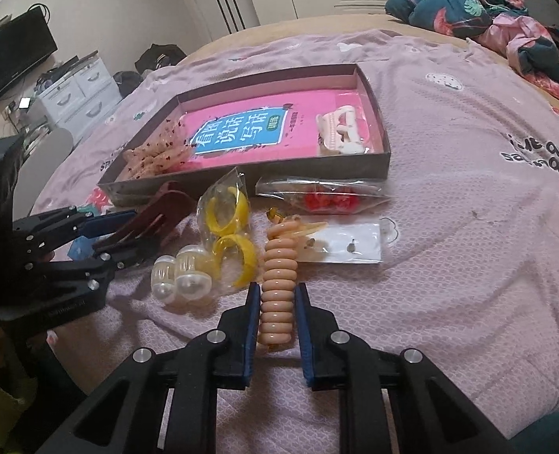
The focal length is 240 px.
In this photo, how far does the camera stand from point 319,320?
0.089 m

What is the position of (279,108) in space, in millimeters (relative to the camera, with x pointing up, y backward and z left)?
(154, -287, -1)

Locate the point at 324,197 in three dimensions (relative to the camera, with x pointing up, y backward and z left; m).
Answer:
(0.019, -0.152, -0.029)

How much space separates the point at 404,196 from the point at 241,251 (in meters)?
0.125

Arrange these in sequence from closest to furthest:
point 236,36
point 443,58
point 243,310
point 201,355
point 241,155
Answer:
point 201,355 < point 243,310 < point 241,155 < point 443,58 < point 236,36

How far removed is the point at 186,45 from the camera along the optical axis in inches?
87.63

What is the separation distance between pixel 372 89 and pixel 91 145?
1.968 feet

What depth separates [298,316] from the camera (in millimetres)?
96

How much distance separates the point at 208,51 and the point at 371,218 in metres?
1.144

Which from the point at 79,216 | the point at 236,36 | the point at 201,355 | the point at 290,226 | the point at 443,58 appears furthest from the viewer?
the point at 236,36

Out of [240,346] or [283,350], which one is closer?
[240,346]

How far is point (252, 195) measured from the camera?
0.189 m

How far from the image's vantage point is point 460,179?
0.515 ft

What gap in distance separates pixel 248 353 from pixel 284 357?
5.2 cm

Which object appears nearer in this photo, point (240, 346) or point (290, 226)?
point (240, 346)

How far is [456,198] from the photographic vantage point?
0.148 metres

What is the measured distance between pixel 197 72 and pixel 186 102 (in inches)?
10.46

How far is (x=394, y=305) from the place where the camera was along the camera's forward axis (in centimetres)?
11.9

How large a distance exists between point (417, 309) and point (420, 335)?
0.049ft

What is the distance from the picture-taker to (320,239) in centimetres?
15.0

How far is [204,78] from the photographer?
444mm

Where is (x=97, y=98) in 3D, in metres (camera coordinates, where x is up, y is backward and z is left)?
(0.813, -1.033, 1.137)

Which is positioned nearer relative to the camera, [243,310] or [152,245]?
[243,310]
